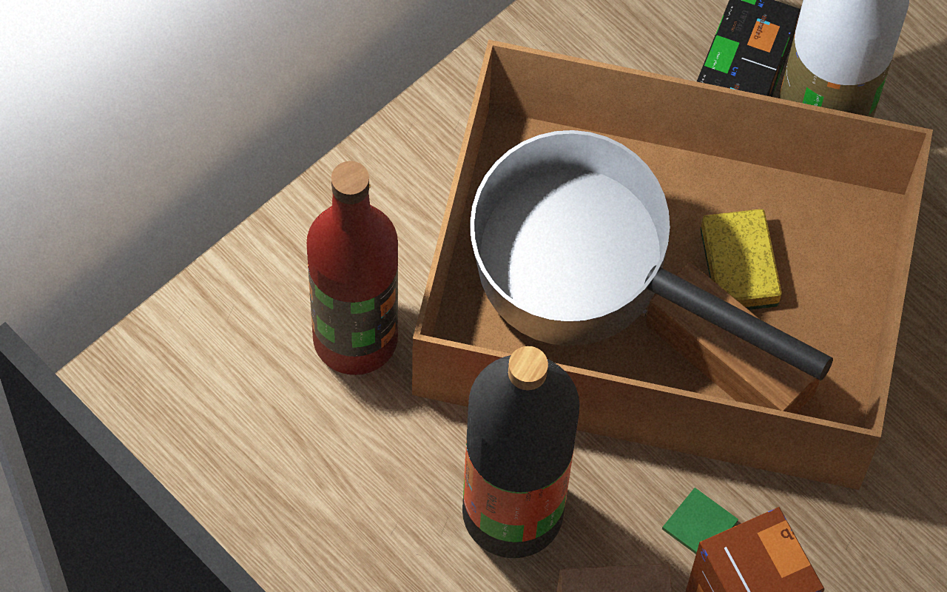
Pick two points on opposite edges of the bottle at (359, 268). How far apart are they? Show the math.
True size: about 7.4 cm
Endpoints: (308, 268), (397, 268)
Size in the image = 397 - 308 = 89 px
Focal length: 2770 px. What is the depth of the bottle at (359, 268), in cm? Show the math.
Depth = focal length * true size / size in the image = 2770 * 7.4 / 89 = 230.3 cm
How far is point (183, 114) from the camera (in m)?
2.39
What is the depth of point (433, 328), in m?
2.46
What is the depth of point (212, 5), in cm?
228.8
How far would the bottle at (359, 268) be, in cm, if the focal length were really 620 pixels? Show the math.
Depth = focal length * true size / size in the image = 620 * 7.4 / 89 = 51.6 cm
